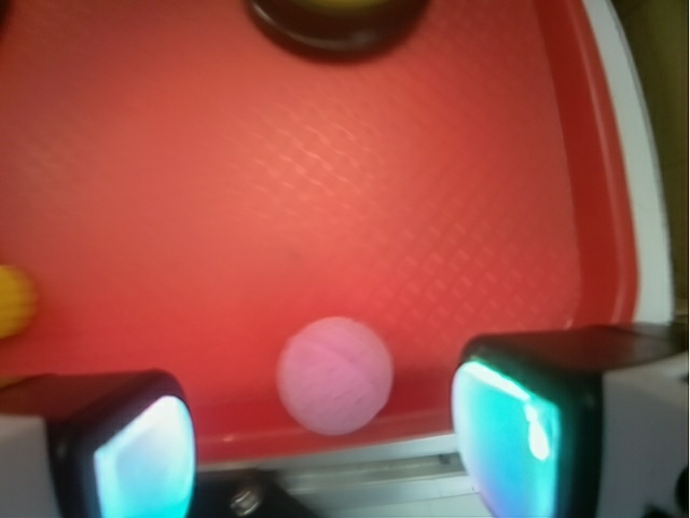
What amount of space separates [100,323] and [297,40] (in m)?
0.155

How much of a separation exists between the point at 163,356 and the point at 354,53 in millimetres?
161

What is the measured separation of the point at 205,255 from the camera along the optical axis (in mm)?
156

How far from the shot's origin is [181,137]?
0.515 feet

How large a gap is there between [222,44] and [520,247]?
0.165 m

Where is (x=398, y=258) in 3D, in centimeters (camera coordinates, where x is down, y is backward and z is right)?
(-0.3, -15.7, 3.1)

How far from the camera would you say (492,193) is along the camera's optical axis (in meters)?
0.159

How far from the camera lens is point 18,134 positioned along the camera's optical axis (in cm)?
15.5

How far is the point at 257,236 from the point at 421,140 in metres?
0.085

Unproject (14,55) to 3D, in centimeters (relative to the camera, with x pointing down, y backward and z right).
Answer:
(-10.4, -15.5, -15.7)

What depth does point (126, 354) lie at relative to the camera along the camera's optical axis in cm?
15.3

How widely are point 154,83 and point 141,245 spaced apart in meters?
0.075

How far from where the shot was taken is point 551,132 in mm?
160

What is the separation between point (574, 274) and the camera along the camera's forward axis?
15.9cm

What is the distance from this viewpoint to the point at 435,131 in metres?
0.159

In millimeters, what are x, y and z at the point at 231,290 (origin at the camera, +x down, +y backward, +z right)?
(12, -155, -42)

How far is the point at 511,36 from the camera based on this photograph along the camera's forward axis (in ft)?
0.528

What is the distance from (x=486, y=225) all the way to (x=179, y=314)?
0.142 metres
